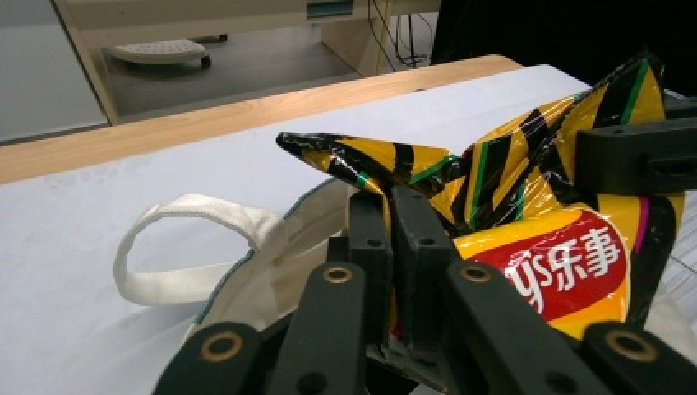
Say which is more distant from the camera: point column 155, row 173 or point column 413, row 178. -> point column 155, row 173
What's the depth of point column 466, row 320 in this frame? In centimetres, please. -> 6.1
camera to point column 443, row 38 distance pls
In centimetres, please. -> 147.0
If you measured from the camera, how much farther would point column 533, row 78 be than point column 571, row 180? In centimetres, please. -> 43.6
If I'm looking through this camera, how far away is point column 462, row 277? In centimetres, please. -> 6.8
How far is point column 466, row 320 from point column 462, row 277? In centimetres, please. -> 0.9
